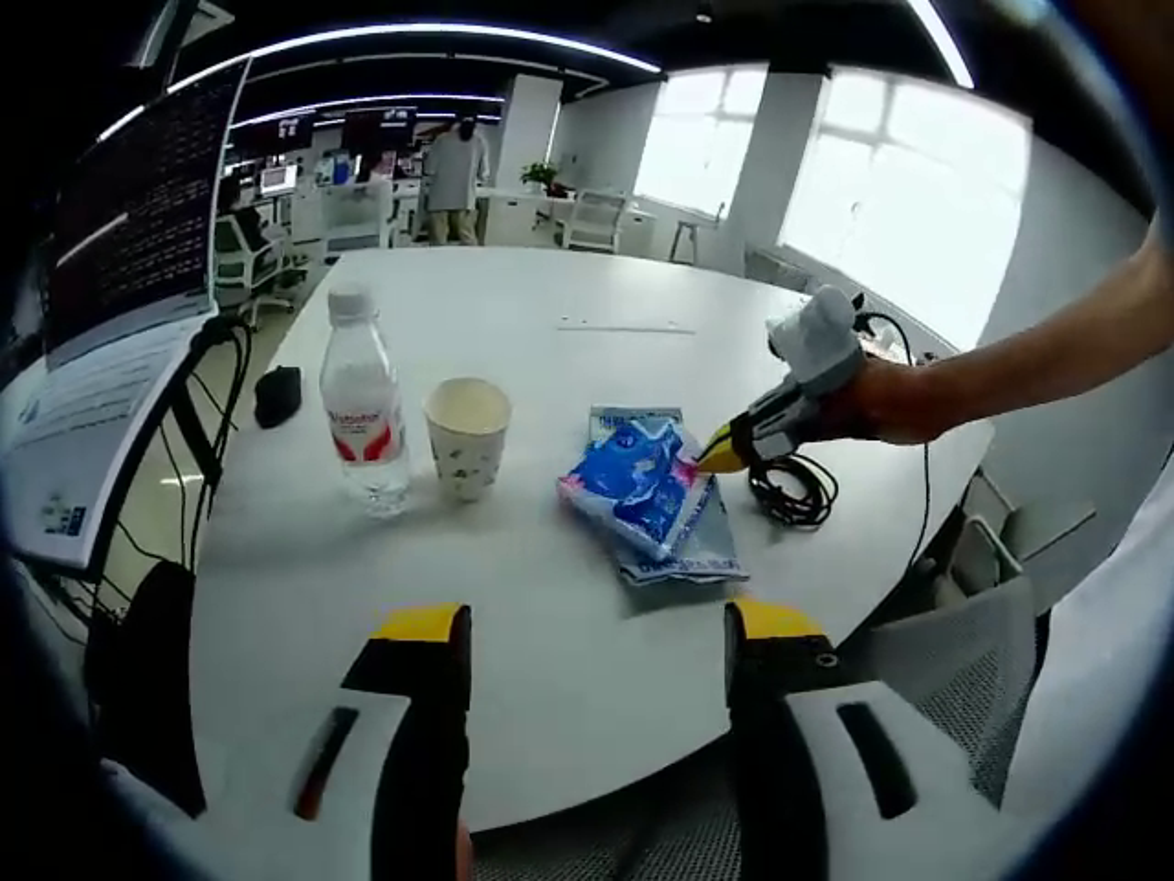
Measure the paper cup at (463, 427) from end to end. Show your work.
True size: about 9.4 cm
Endpoints: (450, 494), (474, 379)
Apparent size = sqrt((474 - 450)^2 + (494 - 379)^2) = 117 px
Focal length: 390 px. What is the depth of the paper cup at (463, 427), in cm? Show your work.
Depth = focal length * true size / apparent size = 390 * 9.4 / 117 = 31.3 cm
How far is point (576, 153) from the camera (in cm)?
519.3
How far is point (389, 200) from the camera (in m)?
2.027
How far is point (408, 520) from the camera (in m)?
0.276
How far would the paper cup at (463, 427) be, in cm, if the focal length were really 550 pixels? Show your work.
Depth = focal length * true size / apparent size = 550 * 9.4 / 117 = 44.2 cm
